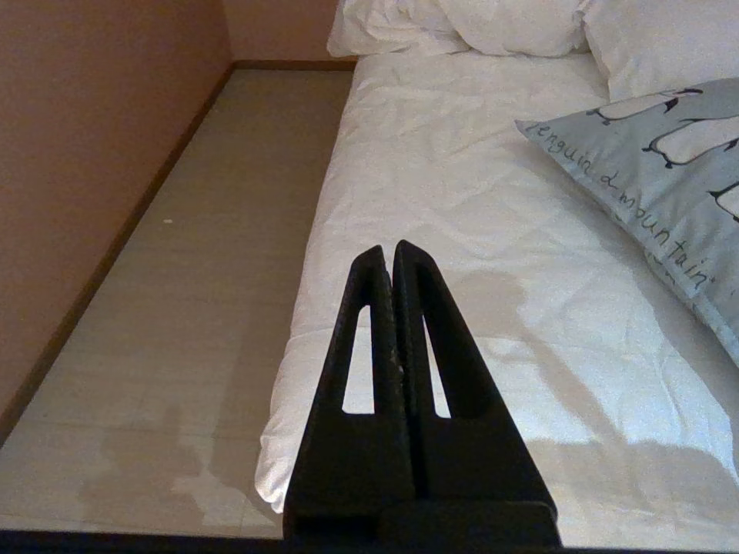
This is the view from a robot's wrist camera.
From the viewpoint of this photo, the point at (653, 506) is 17.8 in away.
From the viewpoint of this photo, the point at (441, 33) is 42.4 in away.
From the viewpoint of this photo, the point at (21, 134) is 41.6 in away.
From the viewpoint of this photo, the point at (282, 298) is 53.4 in away.
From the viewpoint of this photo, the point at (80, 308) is 50.6 in away.
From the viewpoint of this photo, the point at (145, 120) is 62.0 in away.
